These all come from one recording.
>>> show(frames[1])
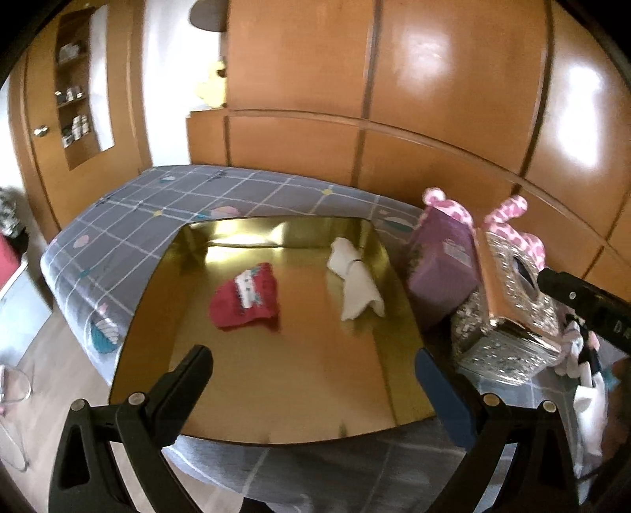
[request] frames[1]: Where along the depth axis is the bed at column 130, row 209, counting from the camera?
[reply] 453 mm.
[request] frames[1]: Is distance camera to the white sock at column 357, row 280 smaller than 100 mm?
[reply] No.
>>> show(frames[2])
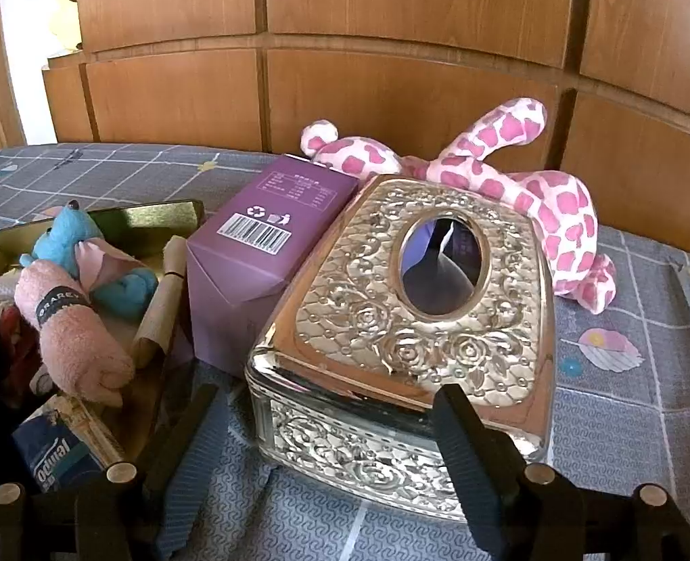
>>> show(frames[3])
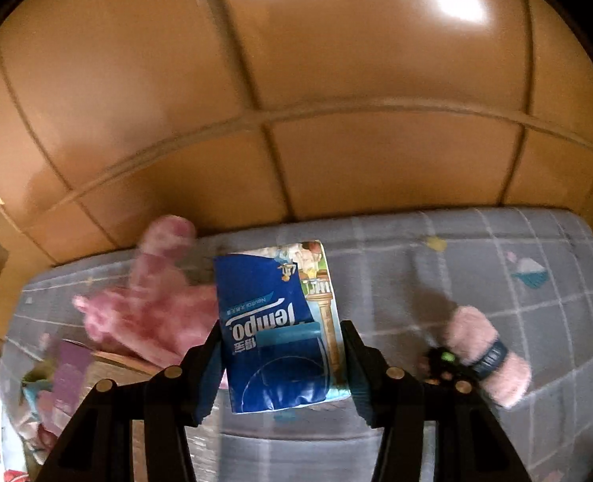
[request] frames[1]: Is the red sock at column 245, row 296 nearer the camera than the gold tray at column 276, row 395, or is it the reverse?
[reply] The gold tray.
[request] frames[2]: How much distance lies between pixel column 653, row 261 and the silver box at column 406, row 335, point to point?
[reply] 408 mm.
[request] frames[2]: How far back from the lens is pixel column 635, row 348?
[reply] 288 mm.
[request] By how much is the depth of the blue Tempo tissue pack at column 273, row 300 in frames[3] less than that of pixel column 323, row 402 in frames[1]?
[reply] 105 mm.
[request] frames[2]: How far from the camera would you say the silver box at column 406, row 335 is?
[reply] 153 mm.
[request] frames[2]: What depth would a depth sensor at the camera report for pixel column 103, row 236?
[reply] 322 mm.
